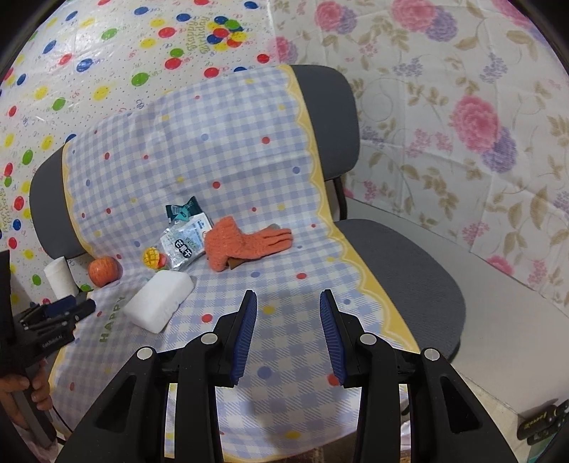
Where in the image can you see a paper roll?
[59, 280]

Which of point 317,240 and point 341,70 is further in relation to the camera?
point 341,70

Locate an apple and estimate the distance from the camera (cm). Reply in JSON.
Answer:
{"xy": [103, 270], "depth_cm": 36.3}

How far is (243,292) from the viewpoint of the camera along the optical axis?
312mm

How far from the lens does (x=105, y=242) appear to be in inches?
14.96

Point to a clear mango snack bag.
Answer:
(181, 244)

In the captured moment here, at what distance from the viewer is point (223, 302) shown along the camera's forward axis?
0.295 meters

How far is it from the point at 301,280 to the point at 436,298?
7.83 inches

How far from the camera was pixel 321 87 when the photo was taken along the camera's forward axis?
1.233 feet

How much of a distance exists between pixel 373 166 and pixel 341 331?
0.549 metres

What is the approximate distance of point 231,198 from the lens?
1.402 feet

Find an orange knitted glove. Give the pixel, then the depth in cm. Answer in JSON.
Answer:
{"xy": [245, 242], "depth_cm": 37.2}

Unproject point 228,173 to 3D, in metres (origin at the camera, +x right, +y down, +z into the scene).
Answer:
(-0.115, -0.135, 0.404)

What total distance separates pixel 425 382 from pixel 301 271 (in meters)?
0.288

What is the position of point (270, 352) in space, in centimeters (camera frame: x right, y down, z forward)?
(-1.9, 12.2, 22.4)

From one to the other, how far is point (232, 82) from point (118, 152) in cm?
27.5

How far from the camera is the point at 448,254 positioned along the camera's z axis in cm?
43.0

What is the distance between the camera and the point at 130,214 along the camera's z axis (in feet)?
1.210

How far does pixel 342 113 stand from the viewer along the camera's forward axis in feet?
1.296

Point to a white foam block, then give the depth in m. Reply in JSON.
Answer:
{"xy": [158, 300], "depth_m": 0.266}

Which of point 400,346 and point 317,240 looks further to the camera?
point 317,240

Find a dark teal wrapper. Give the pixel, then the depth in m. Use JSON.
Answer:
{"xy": [182, 211], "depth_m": 0.399}
